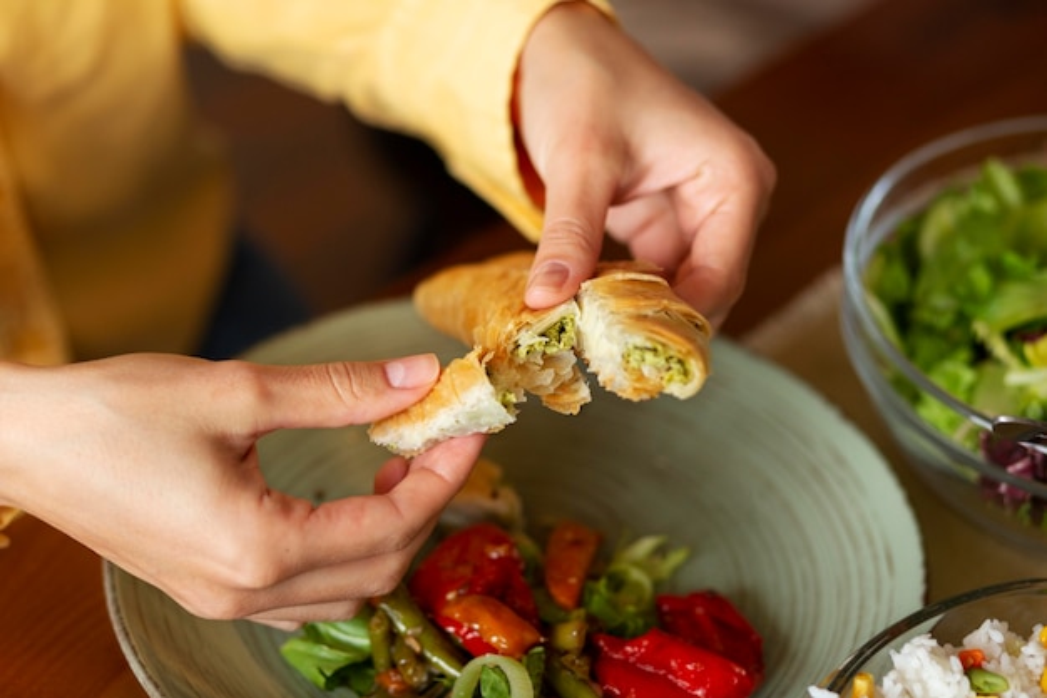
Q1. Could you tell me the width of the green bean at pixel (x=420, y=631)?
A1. approx. 0.8 centimetres

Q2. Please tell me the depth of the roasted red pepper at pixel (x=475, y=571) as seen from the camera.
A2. approx. 68.1 centimetres

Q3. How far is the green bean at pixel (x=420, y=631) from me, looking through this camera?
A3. approx. 66.9 centimetres

